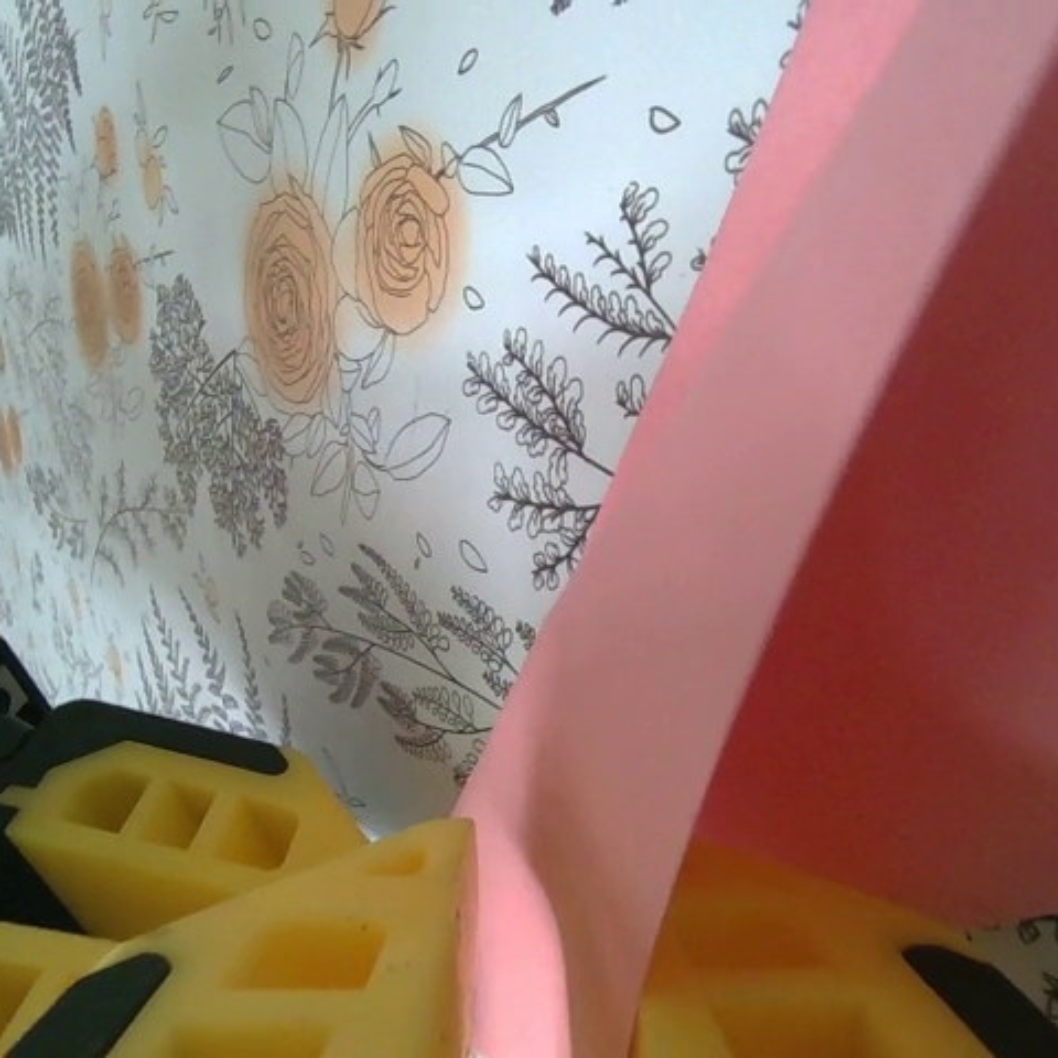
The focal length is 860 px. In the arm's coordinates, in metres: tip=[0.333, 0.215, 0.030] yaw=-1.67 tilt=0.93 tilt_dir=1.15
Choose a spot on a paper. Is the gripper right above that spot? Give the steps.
Paper: at (913, 552)
Spot straight below the gripper: (538, 852)
Offset right in the image ≈ 0.033 m
Offset up in the image ≈ 0.037 m
Image right, in the arm's axes = (cos(yaw), sin(yaw)) = (cos(-1.67), sin(-1.67)) = (-0.099, -0.995)
Image up, in the arm's axes = (-sin(yaw), cos(yaw)) = (0.995, -0.099)
Move = offset right × image right + offset up × image up = 0.033 × (-0.099, -0.995) + 0.037 × (0.995, -0.099) = (0.034, -0.036) m
New position = tip + move = (0.333, 0.215) + (0.034, -0.036) = (0.367, 0.179) m
Distance to move = √(0.034² + (-0.036)²) = 0.050 m
Lined up (within 0.02 m)? 0.050 ≥ 0.02, so no
